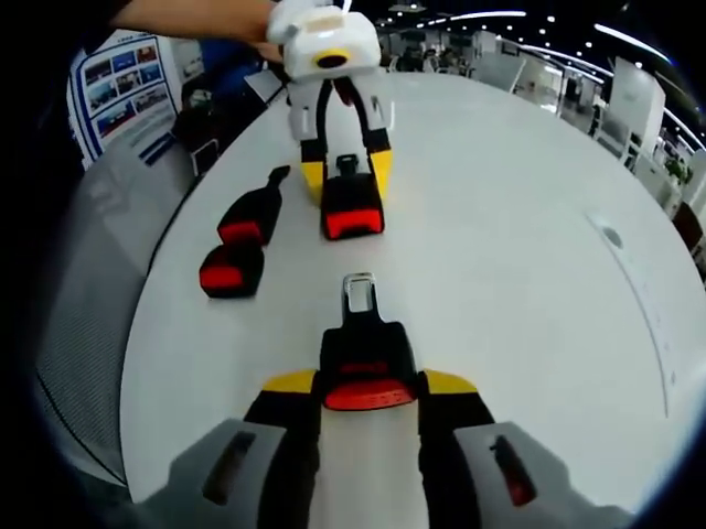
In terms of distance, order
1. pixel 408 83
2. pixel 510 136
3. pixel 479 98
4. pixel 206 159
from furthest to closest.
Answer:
1. pixel 206 159
2. pixel 408 83
3. pixel 479 98
4. pixel 510 136

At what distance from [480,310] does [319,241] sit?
0.464 feet

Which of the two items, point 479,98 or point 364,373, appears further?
point 479,98

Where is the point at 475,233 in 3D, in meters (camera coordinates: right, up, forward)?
(0.102, 0.032, 0.187)

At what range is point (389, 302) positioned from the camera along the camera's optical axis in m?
0.158

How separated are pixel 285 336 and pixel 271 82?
1.310m

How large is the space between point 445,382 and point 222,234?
0.207 m

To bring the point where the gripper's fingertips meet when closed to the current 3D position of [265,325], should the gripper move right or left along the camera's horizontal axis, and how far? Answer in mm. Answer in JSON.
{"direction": "left", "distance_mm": 74}

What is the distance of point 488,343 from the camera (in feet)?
0.426

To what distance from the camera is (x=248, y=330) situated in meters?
0.155

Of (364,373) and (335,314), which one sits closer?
(364,373)

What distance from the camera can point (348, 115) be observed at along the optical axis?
438 mm

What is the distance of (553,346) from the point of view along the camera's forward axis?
0.117 meters

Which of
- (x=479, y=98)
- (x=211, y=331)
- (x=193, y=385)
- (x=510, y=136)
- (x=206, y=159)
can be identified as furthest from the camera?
(x=206, y=159)

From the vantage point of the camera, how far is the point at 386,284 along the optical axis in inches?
6.56

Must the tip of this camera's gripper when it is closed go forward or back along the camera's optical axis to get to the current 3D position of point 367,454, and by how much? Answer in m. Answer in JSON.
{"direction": "back", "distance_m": 0.026}

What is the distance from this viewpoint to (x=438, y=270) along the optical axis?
0.168m

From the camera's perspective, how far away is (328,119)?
43.2cm

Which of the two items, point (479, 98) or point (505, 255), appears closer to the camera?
point (505, 255)

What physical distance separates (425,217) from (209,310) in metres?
0.211

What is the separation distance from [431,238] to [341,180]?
0.100m

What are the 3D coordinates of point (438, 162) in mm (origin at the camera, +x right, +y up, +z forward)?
(100, 138, 266)

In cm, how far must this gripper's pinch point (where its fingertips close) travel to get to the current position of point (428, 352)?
4.0

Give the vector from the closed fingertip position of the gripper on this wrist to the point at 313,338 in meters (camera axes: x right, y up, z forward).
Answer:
(-0.035, 0.016, 0.022)

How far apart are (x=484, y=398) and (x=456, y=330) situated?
0.050m

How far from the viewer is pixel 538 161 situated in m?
0.270

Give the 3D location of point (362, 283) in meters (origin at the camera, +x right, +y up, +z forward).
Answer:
(0.001, -0.010, 0.153)
